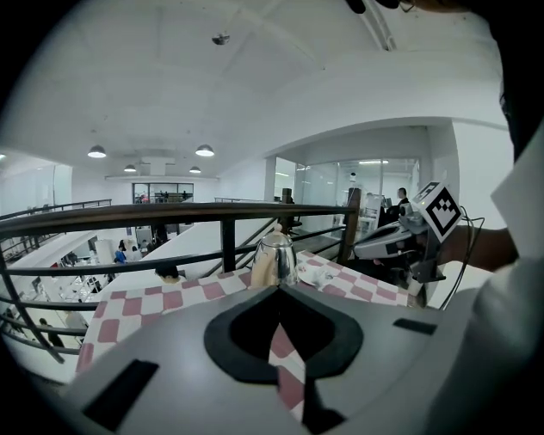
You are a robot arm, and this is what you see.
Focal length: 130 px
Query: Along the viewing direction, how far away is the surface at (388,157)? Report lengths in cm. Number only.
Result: 235.8
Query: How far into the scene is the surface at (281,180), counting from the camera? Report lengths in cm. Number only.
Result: 434.2
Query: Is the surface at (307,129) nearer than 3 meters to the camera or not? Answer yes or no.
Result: Yes
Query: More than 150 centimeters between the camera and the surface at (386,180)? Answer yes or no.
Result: Yes
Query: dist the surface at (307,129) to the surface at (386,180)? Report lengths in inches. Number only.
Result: 105.9
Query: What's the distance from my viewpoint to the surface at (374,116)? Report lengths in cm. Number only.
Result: 111.8
